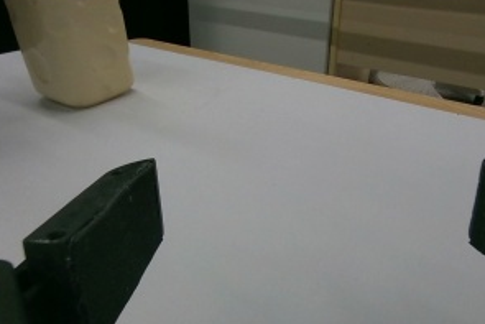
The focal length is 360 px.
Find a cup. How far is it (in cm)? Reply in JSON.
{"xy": [64, 15], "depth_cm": 31.9}
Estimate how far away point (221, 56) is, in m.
0.576
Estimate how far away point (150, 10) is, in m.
1.328
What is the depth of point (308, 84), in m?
0.453
